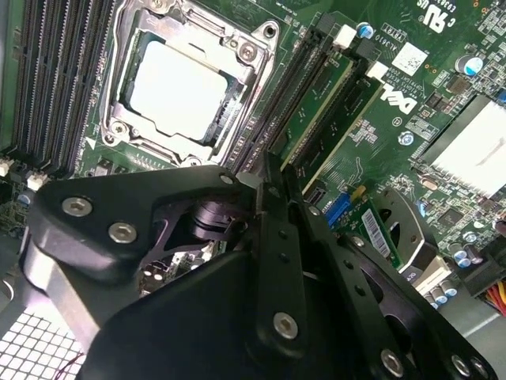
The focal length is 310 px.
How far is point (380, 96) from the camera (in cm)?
16.2
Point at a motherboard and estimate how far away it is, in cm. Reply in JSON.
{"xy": [375, 95], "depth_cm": 13.4}
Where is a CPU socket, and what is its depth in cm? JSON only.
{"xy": [188, 74], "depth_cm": 15.6}
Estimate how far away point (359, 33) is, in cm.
14.1
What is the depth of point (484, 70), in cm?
15.2
